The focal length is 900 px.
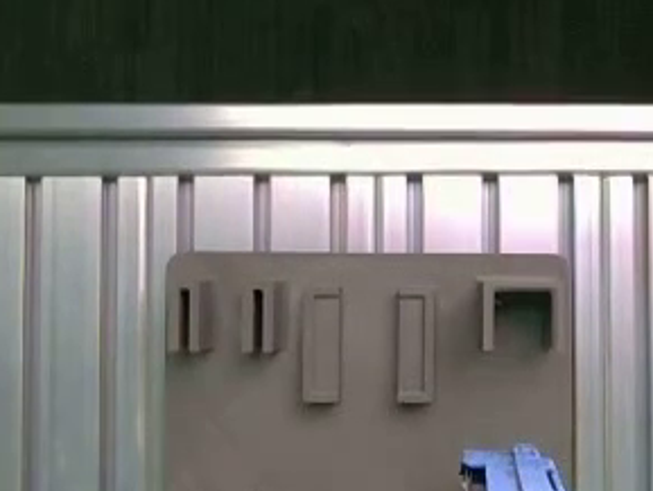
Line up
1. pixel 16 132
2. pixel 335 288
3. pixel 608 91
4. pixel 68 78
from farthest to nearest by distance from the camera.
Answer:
pixel 68 78 > pixel 608 91 > pixel 16 132 > pixel 335 288

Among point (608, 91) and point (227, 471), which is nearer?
point (227, 471)

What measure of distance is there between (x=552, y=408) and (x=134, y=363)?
8.55 inches

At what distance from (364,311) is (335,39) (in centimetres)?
91.1

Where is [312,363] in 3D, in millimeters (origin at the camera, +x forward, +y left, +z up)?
(453, 6, -59)

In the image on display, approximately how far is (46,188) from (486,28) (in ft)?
3.00

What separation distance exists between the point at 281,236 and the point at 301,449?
10.9cm

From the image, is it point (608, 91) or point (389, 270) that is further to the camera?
point (608, 91)

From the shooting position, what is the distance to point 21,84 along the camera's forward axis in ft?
4.47

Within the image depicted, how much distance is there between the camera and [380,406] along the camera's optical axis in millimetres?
452

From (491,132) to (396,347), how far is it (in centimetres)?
12.3

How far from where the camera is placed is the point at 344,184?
47.4cm

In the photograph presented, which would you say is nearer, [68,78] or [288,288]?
[288,288]

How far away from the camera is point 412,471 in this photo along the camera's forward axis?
1.474 ft

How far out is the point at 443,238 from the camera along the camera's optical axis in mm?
465

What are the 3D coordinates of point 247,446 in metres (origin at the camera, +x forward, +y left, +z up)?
(0.460, 0.039, -0.101)

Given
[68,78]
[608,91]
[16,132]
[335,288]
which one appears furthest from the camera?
[68,78]

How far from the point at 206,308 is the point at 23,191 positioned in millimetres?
119

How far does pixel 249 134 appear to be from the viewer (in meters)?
0.48

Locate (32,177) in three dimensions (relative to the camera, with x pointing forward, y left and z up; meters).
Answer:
(0.496, 0.150, 0.035)

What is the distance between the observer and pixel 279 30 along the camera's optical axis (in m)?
1.32

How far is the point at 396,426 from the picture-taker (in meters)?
0.45

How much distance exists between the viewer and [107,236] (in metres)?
0.49
